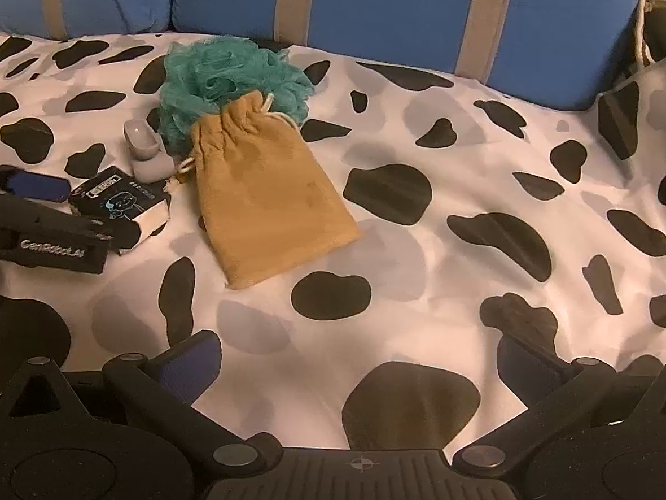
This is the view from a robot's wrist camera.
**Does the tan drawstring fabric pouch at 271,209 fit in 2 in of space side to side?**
No.

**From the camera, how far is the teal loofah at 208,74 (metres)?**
0.294 m.

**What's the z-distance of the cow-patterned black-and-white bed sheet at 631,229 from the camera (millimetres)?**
330 mm.

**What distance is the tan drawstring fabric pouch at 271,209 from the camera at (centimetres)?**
27.7 cm.

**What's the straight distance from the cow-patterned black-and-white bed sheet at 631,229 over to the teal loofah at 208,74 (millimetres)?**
384 mm.

